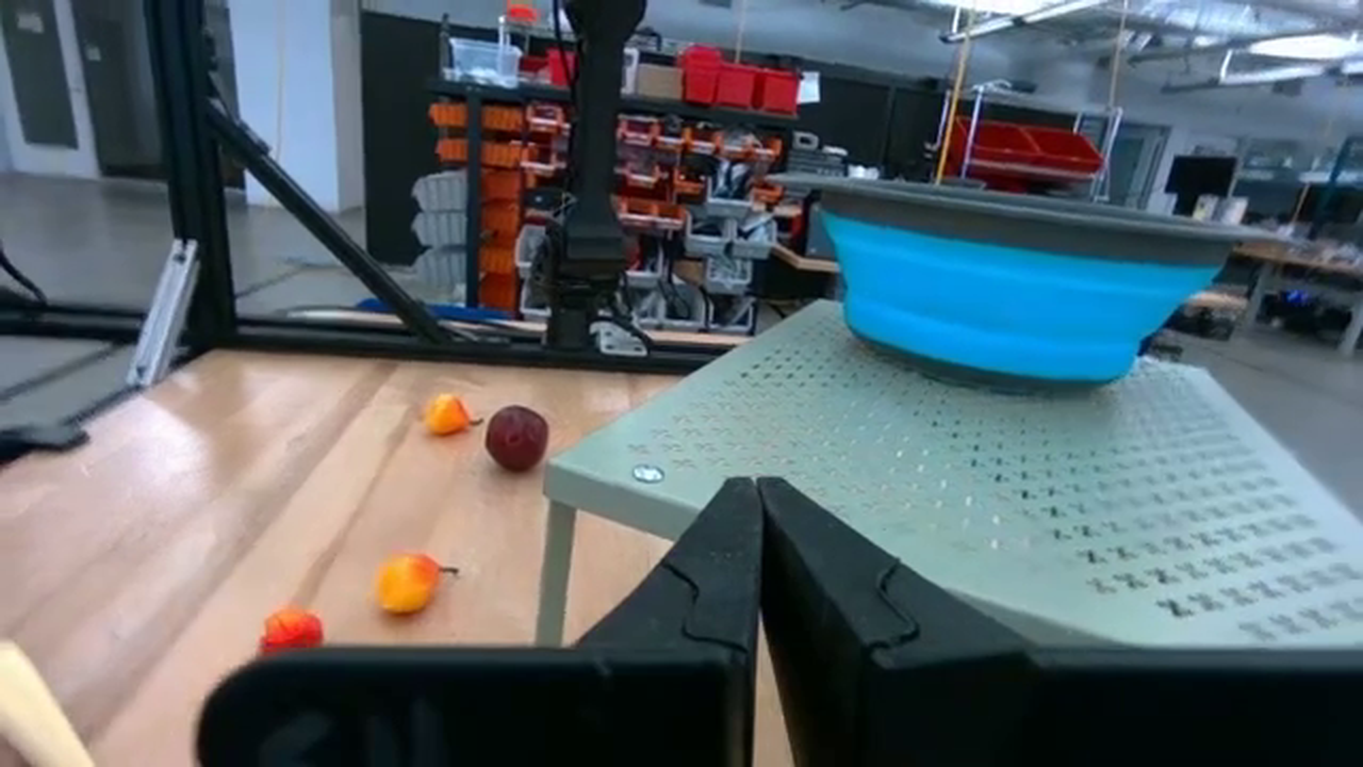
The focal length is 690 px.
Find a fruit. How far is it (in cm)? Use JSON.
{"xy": [518, 427], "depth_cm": 49.7}
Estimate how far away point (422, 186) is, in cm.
266.5
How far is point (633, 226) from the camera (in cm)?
233.1
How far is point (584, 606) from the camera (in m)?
0.372
